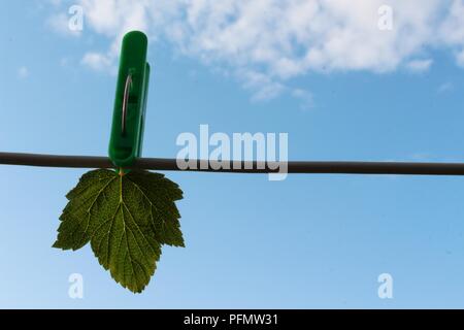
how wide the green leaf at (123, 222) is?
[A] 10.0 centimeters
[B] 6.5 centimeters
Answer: B
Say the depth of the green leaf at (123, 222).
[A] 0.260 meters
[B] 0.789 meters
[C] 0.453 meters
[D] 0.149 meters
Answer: C
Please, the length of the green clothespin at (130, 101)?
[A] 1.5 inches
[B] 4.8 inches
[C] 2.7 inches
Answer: C
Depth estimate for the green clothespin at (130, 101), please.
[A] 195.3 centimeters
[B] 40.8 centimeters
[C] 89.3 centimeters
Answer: B
